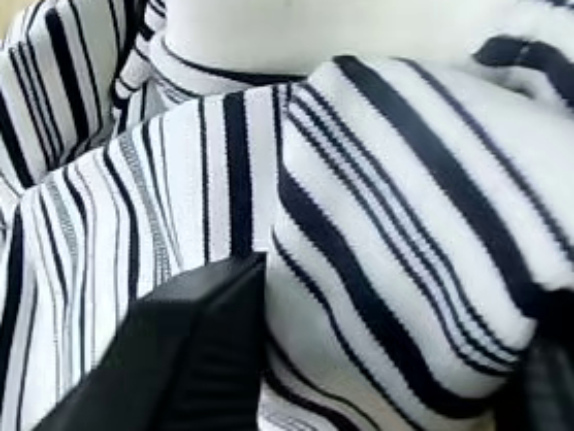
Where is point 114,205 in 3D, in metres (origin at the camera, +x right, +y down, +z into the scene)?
(-0.037, -0.002, 0.145)

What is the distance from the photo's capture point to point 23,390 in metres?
0.159

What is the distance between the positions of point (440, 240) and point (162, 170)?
7.7 centimetres

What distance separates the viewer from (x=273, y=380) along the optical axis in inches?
3.69

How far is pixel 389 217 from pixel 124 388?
36 mm

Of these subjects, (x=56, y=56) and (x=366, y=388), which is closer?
(x=366, y=388)

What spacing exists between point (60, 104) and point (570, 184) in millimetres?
156

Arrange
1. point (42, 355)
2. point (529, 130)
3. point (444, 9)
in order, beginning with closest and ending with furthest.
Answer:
1. point (529, 130)
2. point (444, 9)
3. point (42, 355)

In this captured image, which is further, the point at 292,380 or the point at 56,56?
the point at 56,56

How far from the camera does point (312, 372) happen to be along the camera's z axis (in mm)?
87

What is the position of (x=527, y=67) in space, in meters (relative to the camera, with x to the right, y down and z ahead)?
(0.032, -0.020, 0.079)

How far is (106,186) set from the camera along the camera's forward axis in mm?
149

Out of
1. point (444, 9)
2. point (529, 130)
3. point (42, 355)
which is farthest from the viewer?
point (42, 355)

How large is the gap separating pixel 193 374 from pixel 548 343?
37mm

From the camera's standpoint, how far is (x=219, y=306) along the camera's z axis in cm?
7.5

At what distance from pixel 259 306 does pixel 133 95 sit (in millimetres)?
112

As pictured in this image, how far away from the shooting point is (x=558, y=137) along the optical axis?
2.62 inches

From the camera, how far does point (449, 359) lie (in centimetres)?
7.1

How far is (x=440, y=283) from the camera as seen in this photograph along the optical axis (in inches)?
2.82

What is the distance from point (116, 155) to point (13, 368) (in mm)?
59

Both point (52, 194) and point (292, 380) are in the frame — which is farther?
point (52, 194)

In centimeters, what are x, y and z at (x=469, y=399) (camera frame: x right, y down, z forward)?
(2.2, 2.3, 7.3)

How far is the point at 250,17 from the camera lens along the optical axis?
0.130 metres
